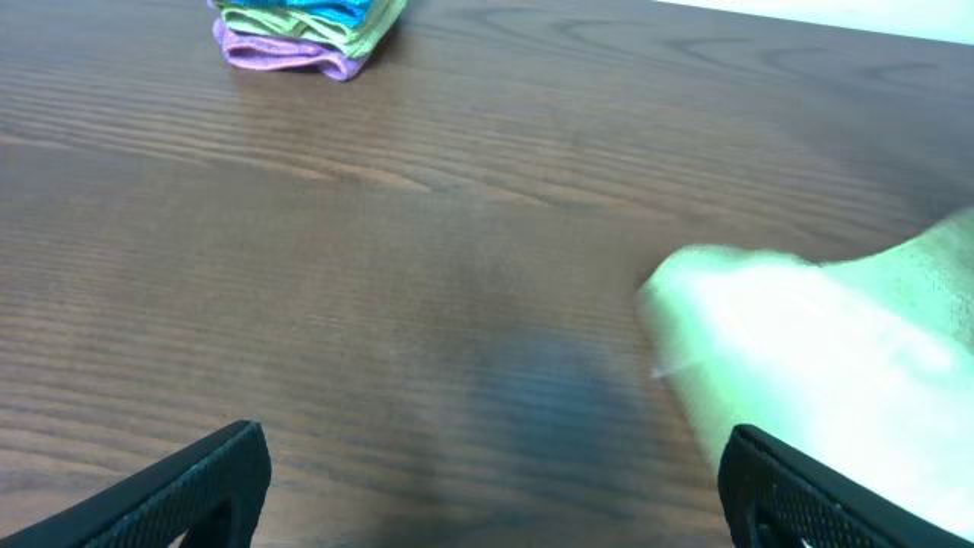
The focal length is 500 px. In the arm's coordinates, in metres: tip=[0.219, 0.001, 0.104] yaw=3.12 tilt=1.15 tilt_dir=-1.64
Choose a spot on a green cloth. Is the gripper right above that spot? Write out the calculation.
Green cloth: pixel (271, 22)
Spot straight below the gripper: below the picture
Gap right in the picture ≈ -0.149 m
Gap up in the picture ≈ 0.317 m
Picture right, in the arm's axes = (cos(yaw), sin(yaw)) = (cos(3.12), sin(3.12)) = (-1.000, 0.022)
Picture up, in the arm's axes = (-sin(yaw), cos(yaw)) = (-0.022, -1.000)
Move = gap right × picture right + gap up × picture up = -0.149 × (-1.000, 0.022) + 0.317 × (-0.022, -1.000) = (0.142, -0.320) m
Goal = tip + move = (0.219, 0.001) + (0.142, -0.320) = (0.361, -0.319) m
Length of the move = √(0.142² + (-0.320)²) = 0.350 m
Lined up (within 0.02 m)? 0.350 ≥ 0.02, so no
